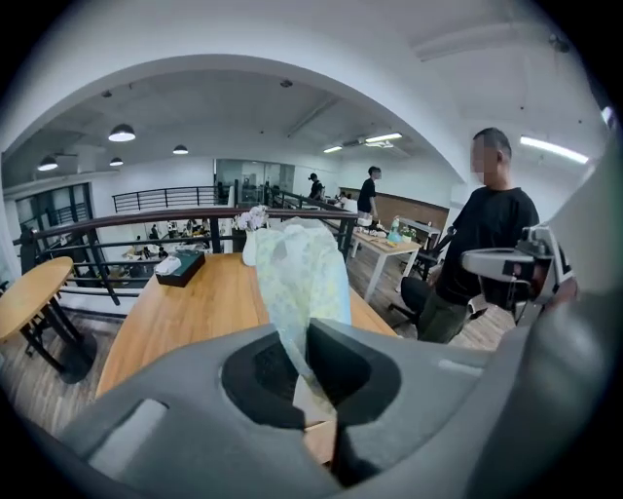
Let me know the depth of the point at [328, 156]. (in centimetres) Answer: 671.1 centimetres
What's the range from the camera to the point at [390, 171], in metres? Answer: 4.774 metres
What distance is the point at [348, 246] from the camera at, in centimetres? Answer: 159.1 centimetres
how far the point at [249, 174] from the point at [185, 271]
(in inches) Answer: 287.2 inches
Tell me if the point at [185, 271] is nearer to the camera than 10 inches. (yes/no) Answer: no
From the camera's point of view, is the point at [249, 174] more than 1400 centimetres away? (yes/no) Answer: no
